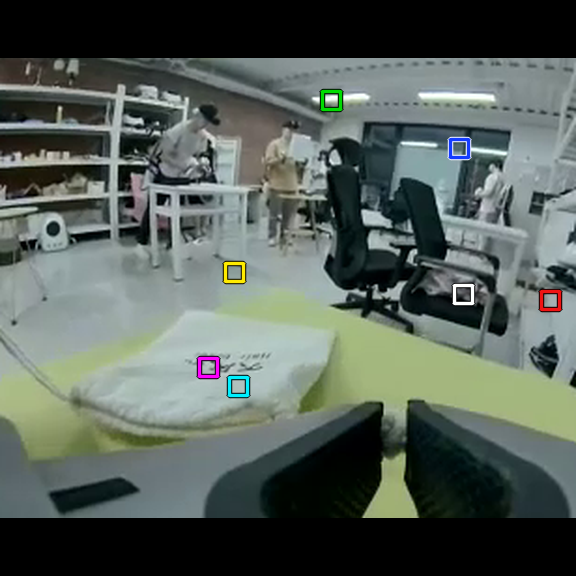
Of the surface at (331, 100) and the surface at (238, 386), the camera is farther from the surface at (331, 100).
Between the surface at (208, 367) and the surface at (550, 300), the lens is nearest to the surface at (208, 367).
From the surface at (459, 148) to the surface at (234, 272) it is 4.1 m.
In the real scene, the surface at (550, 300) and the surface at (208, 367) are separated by 1.1 m, point to point.
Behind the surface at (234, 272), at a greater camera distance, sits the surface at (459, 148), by 1.0 m.
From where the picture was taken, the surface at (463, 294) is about 1.1 m away.
